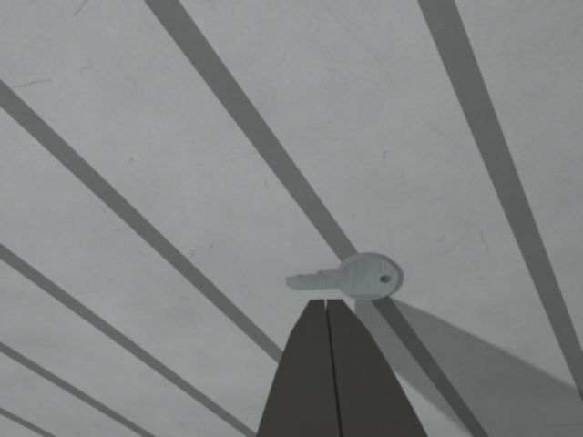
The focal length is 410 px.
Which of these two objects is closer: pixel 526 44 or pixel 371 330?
pixel 526 44

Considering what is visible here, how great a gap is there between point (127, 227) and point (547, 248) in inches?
5.51

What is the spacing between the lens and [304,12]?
95 mm

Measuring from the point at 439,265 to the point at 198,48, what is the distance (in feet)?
0.338

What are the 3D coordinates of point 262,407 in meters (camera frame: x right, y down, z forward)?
(-0.014, 0.095, 0.204)

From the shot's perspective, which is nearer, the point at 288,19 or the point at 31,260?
the point at 288,19

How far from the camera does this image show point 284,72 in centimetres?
10.4

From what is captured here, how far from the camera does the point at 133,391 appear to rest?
20.1 cm

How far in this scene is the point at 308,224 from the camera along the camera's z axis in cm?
13.3

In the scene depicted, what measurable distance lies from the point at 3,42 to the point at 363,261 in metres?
0.120

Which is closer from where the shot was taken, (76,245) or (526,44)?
(526,44)

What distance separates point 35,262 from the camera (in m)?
0.150

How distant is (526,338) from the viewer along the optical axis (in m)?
0.162

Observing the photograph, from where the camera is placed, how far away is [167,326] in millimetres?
169

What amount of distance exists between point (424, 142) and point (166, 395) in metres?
0.173

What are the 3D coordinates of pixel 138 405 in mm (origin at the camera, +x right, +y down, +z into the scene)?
(-79, 97, 209)

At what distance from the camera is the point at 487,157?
0.115 m
